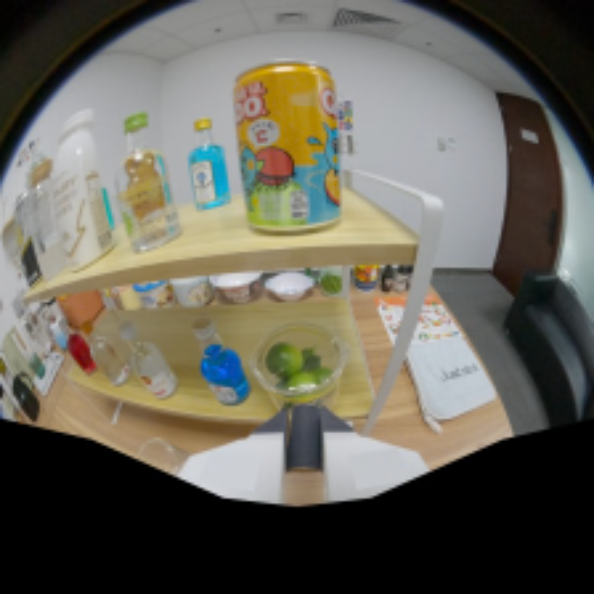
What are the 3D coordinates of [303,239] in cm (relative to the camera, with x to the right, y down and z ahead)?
(0.3, -2.8, 10.8)

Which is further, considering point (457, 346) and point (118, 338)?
point (457, 346)

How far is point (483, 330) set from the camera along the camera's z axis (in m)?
1.412

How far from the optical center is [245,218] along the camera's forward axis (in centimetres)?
15.5

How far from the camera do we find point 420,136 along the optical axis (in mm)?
1388

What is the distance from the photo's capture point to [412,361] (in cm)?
40.2

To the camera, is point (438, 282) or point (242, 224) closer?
point (242, 224)

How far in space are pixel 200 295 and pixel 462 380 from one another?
0.666m

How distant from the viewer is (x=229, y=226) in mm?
140

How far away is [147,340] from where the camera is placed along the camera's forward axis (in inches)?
11.79

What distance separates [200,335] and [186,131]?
2070mm

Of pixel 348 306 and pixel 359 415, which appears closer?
pixel 359 415

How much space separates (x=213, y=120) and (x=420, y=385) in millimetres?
2099

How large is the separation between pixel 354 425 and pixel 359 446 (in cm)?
29.7

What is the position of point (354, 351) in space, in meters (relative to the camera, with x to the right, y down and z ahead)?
(0.068, 0.063, 0.268)

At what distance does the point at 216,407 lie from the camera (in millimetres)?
213

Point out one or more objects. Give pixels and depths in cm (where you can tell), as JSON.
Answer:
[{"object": "top shelf", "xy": [200, 245], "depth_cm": 11.6}, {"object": "dark chair", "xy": [550, 338]}, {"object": "clear plastic cup", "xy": [303, 364]}, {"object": "white bag", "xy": [449, 372], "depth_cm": 36.7}, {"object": "yellow drink can", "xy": [285, 133], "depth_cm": 8.3}, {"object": "lowest wooden shelf", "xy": [186, 399], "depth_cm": 22.0}]

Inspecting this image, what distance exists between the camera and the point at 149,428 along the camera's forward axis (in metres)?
0.321
